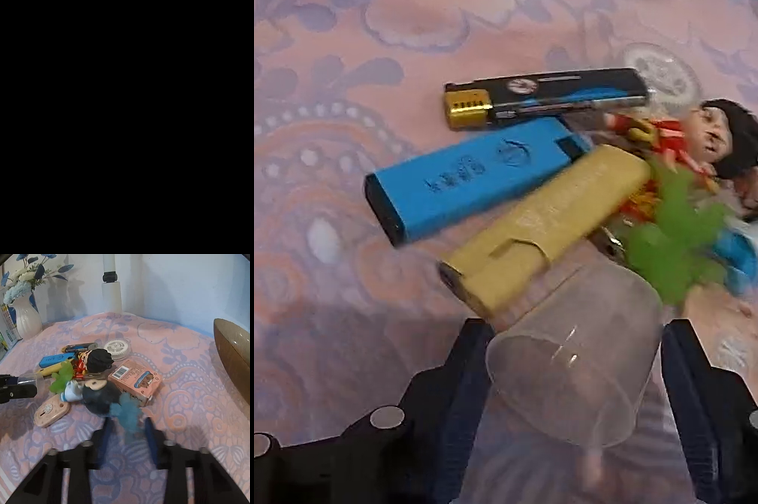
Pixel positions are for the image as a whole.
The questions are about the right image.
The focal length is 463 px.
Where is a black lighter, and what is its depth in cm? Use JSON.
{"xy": [550, 95], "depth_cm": 17.3}
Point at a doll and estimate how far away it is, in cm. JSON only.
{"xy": [722, 147], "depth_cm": 17.3}
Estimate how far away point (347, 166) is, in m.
0.141
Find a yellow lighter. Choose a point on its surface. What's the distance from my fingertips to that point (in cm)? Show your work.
Where the fingertips would meet: pixel (572, 334), depth ≈ 13.1 cm
Yellow lighter: pixel (542, 230), depth ≈ 13.9 cm
Forward = object depth - fingertip depth = 13.9 - 13.1 = 0.8 cm
Right of the fingertips ≈ -0.9 cm
Down from the fingertips ≈ -3.0 cm
Distance = √(forward² + right² + down²) = √(0.8² + (-0.9)² + (-3.0)²) = 3.2 cm
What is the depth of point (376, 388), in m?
0.107
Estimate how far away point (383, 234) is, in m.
0.133
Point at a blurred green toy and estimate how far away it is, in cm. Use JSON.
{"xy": [670, 248], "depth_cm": 15.2}
